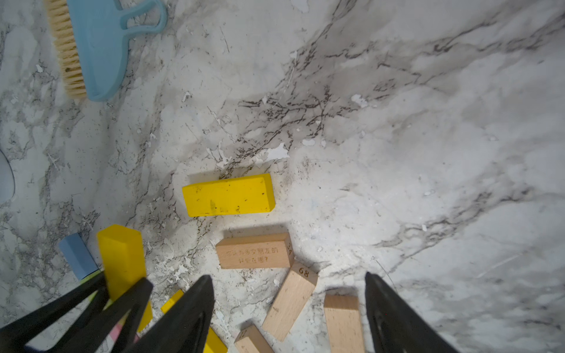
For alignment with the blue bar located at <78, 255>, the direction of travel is left.
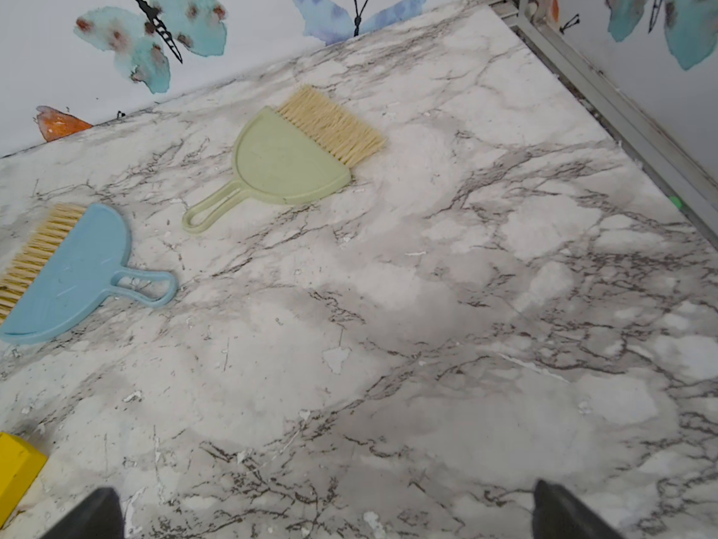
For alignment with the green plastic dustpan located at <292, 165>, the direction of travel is left.
